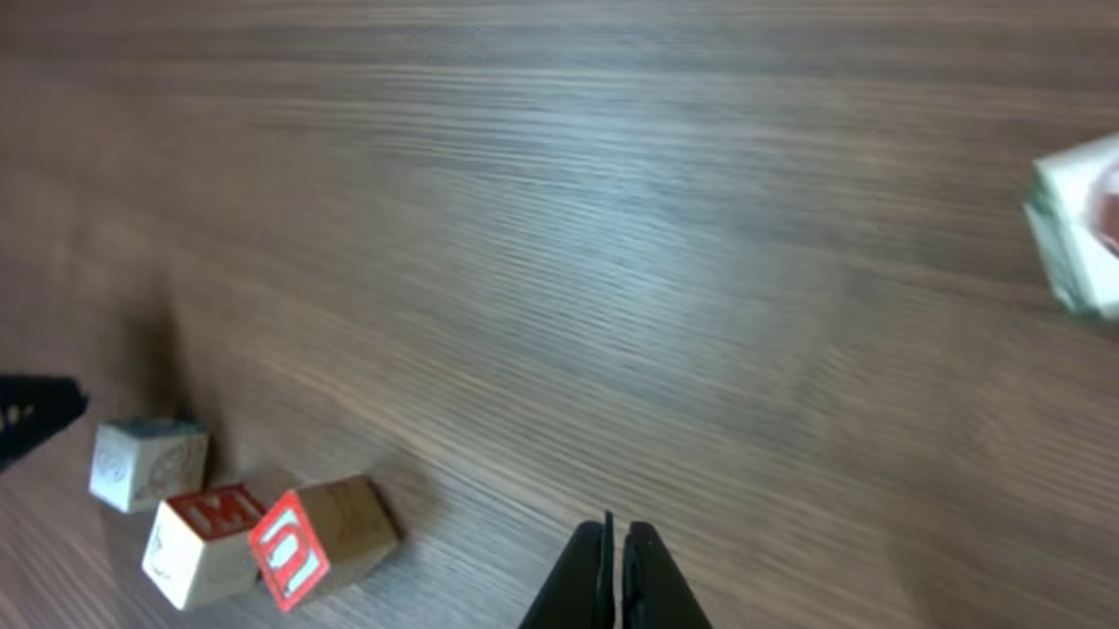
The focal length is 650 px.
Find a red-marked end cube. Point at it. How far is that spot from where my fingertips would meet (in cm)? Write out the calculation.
Where the fingertips would meet: at (615, 552), depth ≈ 9.5 cm
Red-marked end cube: at (290, 556), depth ≈ 20.7 cm
Ahead = object depth - fingertip depth = 20.7 - 9.5 = 11.2 cm
Right of the fingertips ≈ -10.6 cm
Down from the fingertips ≈ 4.3 cm
Total distance = √(ahead² + right² + down²) = √(11.2² + (-10.6)² + 4.3²) = 16.0 cm
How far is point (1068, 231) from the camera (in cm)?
11.9
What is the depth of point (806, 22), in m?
0.171
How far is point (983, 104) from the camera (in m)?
0.152
